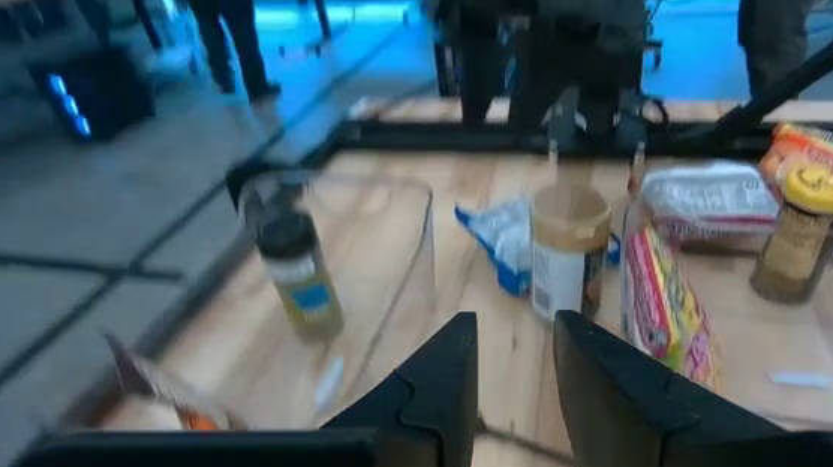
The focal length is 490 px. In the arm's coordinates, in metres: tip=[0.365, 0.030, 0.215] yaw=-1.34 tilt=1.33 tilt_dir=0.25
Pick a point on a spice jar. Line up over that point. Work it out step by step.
Spice jar: pixel (823, 190)
Spot straight below the gripper: below the picture
Gap right in the picture ≈ 0.229 m
Gap up in the picture ≈ 0.231 m
Picture right, in the arm's axes = (cos(yaw), sin(yaw)) = (cos(-1.34), sin(-1.34)) = (0.229, -0.973)
Picture up, in the arm's axes = (-sin(yaw), cos(yaw)) = (0.973, 0.229)
Move = gap right * picture right + gap up * picture up = 0.229 * (0.229, -0.973) + 0.231 * (0.973, 0.229) = (0.277, -0.170) m
Target = tip + move = (0.365, 0.030) + (0.277, -0.170) = (0.642, -0.140) m
Length of the move = sqrt(0.277^2 + (-0.170)^2) = 0.325 m
Lined up to begin with (within 0.02 m)? 0.325 >= 0.02, so no
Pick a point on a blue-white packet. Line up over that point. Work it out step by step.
Blue-white packet: pixel (499, 226)
Spot straight below the gripper: below the picture
Gap right in the picture ≈ -0.006 m
Gap up in the picture ≈ 0.315 m
Picture right, in the arm's axes = (cos(yaw), sin(yaw)) = (cos(-1.34), sin(-1.34)) = (0.229, -0.973)
Picture up, in the arm's axes = (-sin(yaw), cos(yaw)) = (0.973, 0.229)
Move = gap right * picture right + gap up * picture up = -0.006 * (0.229, -0.973) + 0.315 * (0.973, 0.229) = (0.305, 0.078) m
Target = tip + move = (0.365, 0.030) + (0.305, 0.078) = (0.670, 0.108) m
Length of the move = sqrt(0.305^2 + 0.078^2) = 0.315 m
Lined up to begin with (within 0.02 m)? 0.315 >= 0.02, so no
